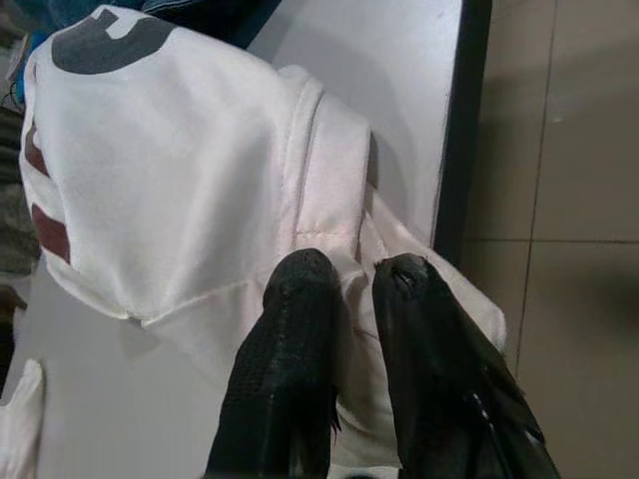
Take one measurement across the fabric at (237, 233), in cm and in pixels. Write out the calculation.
True span ≈ 9.1 cm
Edge pixels: (154, 332), (345, 107)
Span in pixels = √((345 - 154)² + (332 - 107)²) = 295 px
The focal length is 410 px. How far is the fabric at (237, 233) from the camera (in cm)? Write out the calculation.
Distance from the camera = focal length · true span / span in pixels = 410 · 9.1 / 295 = 12.6 cm
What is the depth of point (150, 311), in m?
0.122
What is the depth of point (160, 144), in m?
0.137
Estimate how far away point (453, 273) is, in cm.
10.6
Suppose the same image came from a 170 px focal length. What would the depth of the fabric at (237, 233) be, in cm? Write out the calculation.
Distance from the camera = focal length · true span / span in pixels = 170 · 9.1 / 295 = 5.2 cm
